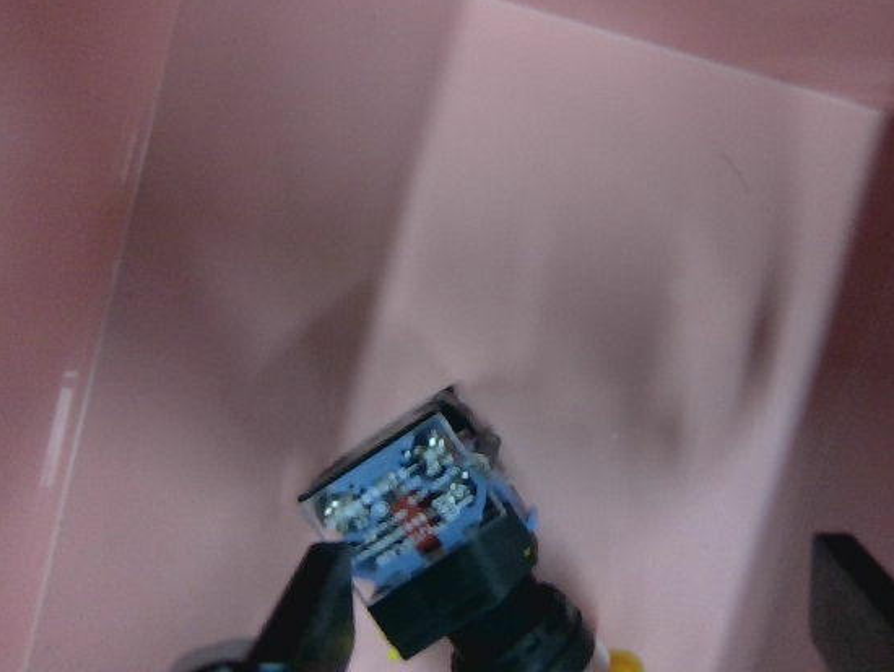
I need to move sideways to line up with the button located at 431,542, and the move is 29 millimeters to the left.
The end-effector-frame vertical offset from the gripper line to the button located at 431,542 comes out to 10 millimeters up.
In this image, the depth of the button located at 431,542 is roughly 144 millimeters.
